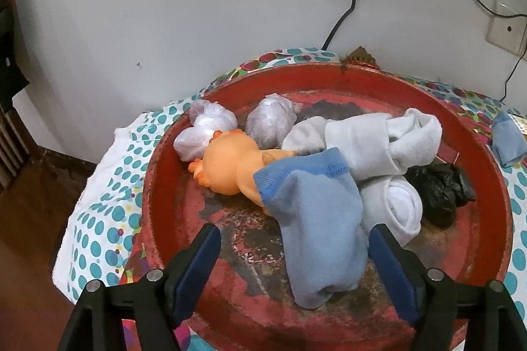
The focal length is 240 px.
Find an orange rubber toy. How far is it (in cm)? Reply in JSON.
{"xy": [229, 167], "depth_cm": 16.6}
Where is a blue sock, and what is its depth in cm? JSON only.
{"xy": [319, 226], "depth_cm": 12.2}
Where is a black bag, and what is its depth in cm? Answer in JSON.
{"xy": [439, 192], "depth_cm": 15.9}
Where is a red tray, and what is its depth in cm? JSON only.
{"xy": [487, 165], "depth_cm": 17.7}
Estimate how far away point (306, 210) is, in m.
0.125
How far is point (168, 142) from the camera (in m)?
0.189
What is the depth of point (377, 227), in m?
0.103
